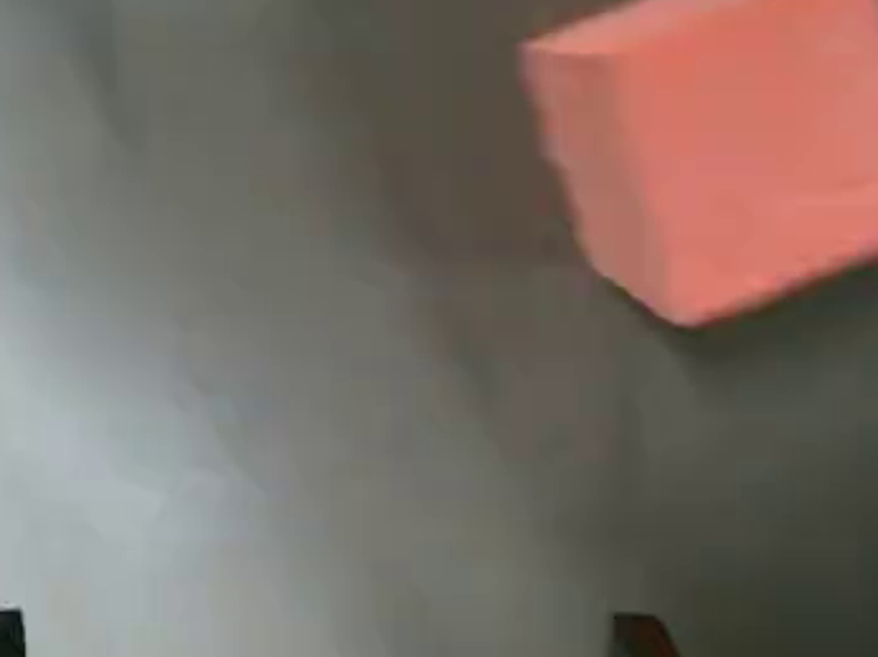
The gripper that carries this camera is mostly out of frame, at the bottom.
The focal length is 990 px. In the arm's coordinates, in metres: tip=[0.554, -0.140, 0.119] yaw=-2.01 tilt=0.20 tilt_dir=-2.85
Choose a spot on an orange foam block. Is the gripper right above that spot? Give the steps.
Orange foam block: pixel (721, 117)
Where the gripper would land: (290, 373)
Error right in the picture ~ 0.089 m
Error up in the picture ~ 0.073 m
Picture right, in the arm's axes = (cos(yaw), sin(yaw)) = (cos(-2.01), sin(-2.01)) = (-0.425, -0.905)
Picture up, in the arm's axes = (-sin(yaw), cos(yaw)) = (0.905, -0.425)
Move = error right * picture right + error up * picture up = 0.089 * (-0.425, -0.905) + 0.073 * (0.905, -0.425) = (0.028, -0.112) m
Goal = tip + move = (0.554, -0.140) + (0.028, -0.112) = (0.582, -0.252) m
Length of the move = sqrt(0.028**2 + (-0.112)**2) = 0.115 m
Lined up (within 0.02 m)? 0.115 >= 0.02, so no
